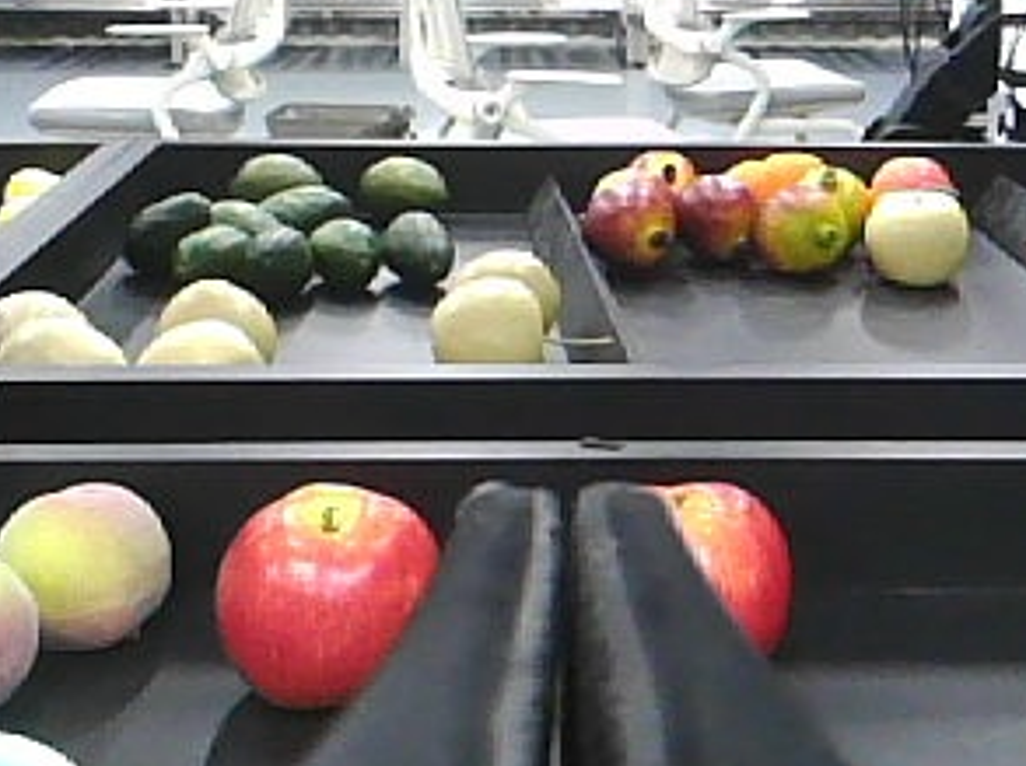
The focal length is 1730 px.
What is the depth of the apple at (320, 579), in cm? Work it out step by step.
Actual span: about 9.3 cm
Edges: (256, 688), (373, 493)
Span in the image = sqrt((373 - 256)^2 + (688 - 493)^2) = 227 px
Distance = focal length * actual span / span in the image = 1730 * 9.3 / 227 = 70.9 cm
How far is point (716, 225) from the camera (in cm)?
144.7
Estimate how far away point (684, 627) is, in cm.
9.5
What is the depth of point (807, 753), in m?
0.08
